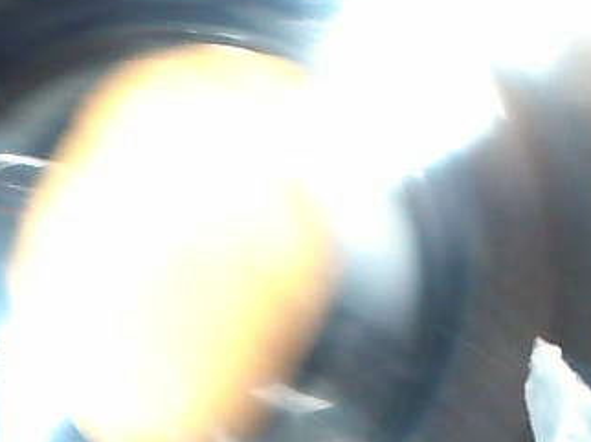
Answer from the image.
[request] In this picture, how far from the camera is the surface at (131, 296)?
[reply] Approximately 17.0 centimetres.
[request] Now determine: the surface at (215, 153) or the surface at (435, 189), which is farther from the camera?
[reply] The surface at (435, 189) sits farther back.
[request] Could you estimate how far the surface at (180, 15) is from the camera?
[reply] 20.7 centimetres or so.
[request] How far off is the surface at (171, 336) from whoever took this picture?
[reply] Close to 17.1 centimetres.
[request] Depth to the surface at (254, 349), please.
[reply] The depth is 17.5 centimetres.
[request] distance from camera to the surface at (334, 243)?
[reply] 19.1 centimetres, roughly.
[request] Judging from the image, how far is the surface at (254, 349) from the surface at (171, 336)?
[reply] ~1.8 centimetres
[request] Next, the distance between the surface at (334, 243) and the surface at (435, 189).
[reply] roughly 3.5 centimetres
